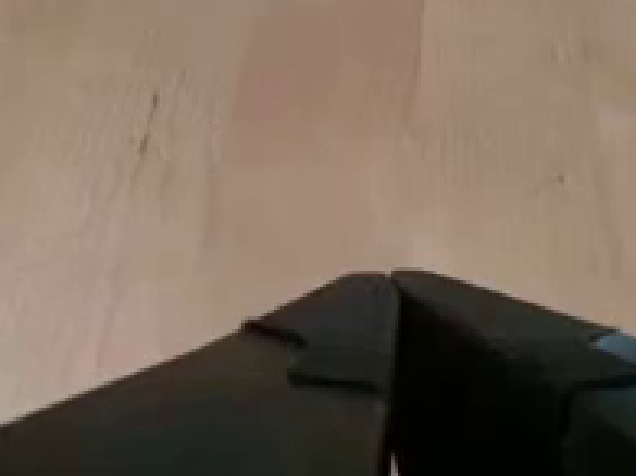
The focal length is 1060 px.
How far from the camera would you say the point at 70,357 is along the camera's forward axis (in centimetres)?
22.2

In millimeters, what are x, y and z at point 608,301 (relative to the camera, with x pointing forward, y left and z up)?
(245, -66, -14)

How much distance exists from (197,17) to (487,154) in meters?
0.095

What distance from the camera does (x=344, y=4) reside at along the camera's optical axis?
0.315 metres

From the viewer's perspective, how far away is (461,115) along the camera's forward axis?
0.285 meters

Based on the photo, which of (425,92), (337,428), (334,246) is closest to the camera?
(337,428)

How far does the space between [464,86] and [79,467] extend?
25.6 centimetres

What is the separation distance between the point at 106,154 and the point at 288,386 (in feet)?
0.677

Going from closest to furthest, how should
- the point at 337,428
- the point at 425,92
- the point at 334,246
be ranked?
the point at 337,428, the point at 334,246, the point at 425,92

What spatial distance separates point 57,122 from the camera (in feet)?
0.886

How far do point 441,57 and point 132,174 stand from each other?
0.322 ft

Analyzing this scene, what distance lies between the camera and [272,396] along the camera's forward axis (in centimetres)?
6.4

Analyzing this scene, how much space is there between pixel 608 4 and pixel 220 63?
0.125 meters

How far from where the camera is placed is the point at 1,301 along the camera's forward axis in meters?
0.231

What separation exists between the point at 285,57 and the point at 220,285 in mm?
85

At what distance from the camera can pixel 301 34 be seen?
0.995 feet

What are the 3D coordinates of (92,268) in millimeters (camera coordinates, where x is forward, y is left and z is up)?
(239, 51, -7)

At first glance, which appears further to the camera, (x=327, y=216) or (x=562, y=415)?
(x=327, y=216)

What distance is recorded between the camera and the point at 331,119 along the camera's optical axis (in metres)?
0.280

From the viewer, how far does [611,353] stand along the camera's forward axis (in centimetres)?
7.4

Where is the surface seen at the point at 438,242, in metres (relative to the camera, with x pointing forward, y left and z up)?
(0.253, -0.029, -0.001)
